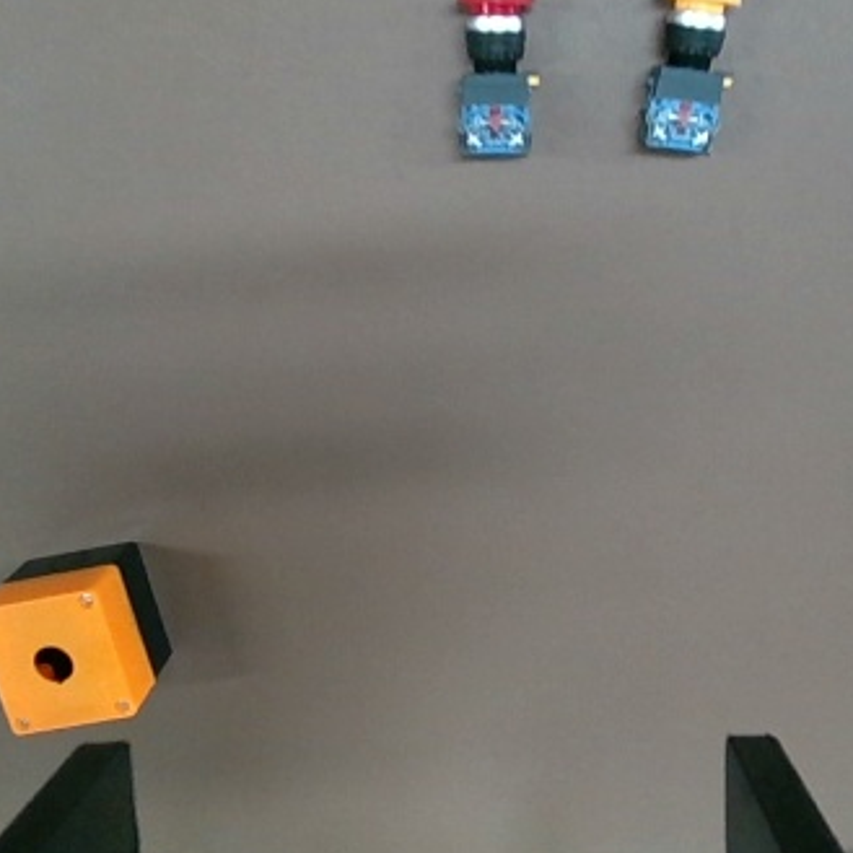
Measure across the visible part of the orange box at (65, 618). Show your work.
Real size: about 9.7 cm
Edges: (46, 559), (99, 722)
Apparent size = sqrt((99 - 46)^2 + (722 - 559)^2) = 171 px
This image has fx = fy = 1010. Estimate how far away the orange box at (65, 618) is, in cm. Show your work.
Distance = focal length * real size / apparent size = 1010 * 9.7 / 171 = 57.3 cm
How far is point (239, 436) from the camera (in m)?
0.57
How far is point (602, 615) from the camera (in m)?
0.60
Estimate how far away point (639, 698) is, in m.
0.61
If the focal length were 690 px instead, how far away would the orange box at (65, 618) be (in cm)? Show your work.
Distance = focal length * real size / apparent size = 690 * 9.7 / 171 = 39.1 cm
